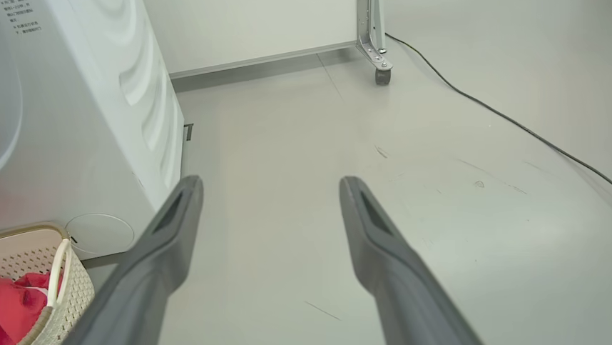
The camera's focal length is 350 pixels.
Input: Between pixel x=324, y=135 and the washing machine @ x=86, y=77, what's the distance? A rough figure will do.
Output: Approximately 64 cm.
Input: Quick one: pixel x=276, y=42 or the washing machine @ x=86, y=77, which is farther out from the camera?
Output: Pixel x=276, y=42 is farther.
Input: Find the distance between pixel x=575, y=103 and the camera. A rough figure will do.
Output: The camera is 98 cm from pixel x=575, y=103.
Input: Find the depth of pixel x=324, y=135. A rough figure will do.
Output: It's 98 cm away.
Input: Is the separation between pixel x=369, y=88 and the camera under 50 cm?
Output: No.
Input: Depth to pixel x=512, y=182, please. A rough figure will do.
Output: Looks like 78 cm.
